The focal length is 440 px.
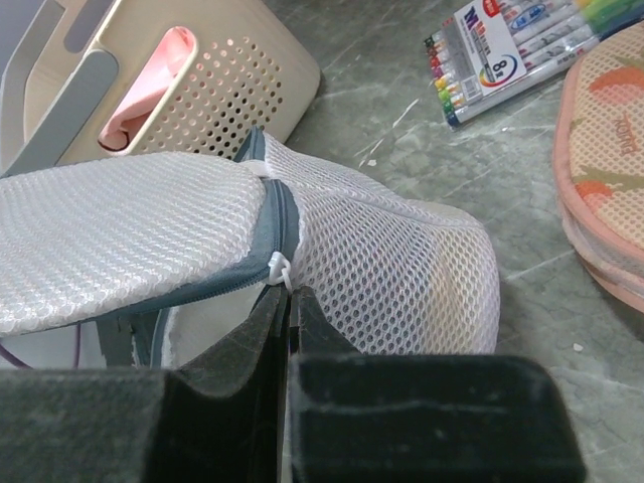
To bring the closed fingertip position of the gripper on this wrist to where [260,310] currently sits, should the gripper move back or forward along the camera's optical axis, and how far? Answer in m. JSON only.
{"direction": "back", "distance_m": 0.036}

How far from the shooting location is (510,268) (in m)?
0.26

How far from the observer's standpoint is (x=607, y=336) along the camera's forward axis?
0.22 m

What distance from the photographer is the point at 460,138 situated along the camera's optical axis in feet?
1.04

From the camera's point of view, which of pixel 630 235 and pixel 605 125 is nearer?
pixel 630 235

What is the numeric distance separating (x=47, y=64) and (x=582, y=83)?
0.62 m

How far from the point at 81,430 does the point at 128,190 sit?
0.513 ft

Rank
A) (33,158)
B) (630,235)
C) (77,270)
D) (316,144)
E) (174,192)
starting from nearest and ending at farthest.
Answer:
(77,270) < (174,192) < (630,235) < (33,158) < (316,144)

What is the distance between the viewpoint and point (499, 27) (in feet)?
1.03

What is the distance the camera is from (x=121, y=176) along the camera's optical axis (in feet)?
0.58

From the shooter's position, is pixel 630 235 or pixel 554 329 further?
pixel 554 329

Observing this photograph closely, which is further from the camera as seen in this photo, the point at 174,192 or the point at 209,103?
the point at 209,103

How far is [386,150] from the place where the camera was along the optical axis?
35.7 cm

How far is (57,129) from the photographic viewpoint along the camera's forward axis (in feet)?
1.03

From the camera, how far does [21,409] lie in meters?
0.03

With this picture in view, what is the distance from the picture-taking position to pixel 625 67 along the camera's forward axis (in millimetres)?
239

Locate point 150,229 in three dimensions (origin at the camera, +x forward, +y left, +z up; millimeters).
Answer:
(151, 60, 4)

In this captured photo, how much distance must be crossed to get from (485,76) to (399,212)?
0.543 feet

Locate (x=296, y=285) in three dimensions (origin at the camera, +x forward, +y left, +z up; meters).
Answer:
(0.145, 0.009, -0.014)

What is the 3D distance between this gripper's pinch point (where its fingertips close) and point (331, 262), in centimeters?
1.9

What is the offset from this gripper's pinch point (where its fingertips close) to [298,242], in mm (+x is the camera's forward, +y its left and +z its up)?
(0, -1, 18)

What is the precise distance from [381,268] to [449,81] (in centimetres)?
21.6

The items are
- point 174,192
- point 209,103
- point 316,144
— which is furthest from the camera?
point 316,144

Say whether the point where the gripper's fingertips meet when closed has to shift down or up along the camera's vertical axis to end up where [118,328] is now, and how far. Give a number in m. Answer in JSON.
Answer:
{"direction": "down", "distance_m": 0.087}

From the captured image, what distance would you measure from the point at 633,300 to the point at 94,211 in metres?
0.23

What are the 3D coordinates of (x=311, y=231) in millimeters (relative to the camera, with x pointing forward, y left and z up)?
(155, 4, 3)

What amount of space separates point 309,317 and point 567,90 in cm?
24.1
